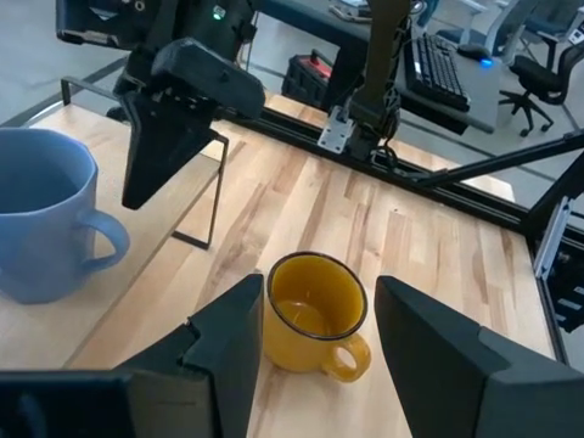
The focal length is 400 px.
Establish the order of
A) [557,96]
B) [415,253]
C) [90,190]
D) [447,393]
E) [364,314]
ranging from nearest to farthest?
[447,393], [90,190], [364,314], [415,253], [557,96]

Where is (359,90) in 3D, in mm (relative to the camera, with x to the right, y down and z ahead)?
(114, -216, 666)

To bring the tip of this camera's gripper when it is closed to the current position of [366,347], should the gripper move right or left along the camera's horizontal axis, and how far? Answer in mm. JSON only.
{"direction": "right", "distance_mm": 74}

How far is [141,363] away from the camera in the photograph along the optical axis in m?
0.060

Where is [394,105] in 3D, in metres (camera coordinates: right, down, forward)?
(0.175, -0.193, 0.674)

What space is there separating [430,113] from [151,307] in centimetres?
100.9

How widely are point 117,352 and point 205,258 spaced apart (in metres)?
0.181

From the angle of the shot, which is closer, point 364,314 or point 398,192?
point 364,314

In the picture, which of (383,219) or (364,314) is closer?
(364,314)

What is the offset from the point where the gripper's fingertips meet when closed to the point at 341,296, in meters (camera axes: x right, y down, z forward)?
(0.052, 0.074, 0.371)

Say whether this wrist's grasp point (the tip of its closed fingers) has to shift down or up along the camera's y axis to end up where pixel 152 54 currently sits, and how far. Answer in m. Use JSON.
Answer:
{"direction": "up", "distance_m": 0.118}

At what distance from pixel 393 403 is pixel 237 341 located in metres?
0.488

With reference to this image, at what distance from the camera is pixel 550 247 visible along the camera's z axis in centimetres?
77.7

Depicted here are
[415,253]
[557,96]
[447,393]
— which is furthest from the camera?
[557,96]

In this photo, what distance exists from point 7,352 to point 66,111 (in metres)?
0.280

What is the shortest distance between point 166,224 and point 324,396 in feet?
0.902

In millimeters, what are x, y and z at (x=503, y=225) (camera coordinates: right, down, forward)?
(466, 15, 872)

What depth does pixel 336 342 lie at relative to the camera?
41.5 cm

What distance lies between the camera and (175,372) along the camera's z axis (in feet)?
0.186

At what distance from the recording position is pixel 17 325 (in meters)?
0.271

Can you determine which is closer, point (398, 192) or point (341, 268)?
point (341, 268)

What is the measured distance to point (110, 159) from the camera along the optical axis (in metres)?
0.418

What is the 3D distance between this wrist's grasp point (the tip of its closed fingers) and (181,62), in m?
0.134

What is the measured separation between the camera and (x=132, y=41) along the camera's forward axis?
229 millimetres

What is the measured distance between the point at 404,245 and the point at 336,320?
30.1 cm

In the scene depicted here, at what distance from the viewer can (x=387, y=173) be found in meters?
0.879

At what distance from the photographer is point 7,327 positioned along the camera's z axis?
26.7 cm
